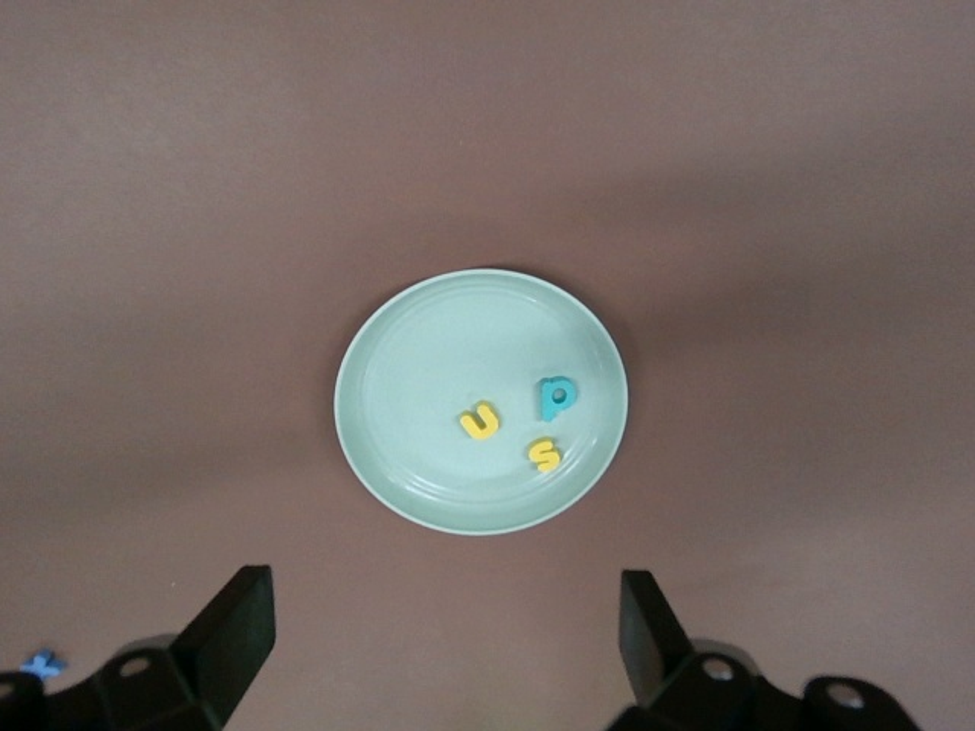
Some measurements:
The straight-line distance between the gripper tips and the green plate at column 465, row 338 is 24.9 centimeters.
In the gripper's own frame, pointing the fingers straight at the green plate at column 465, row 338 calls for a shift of 0.4 centimeters left and 5.2 centimeters up.
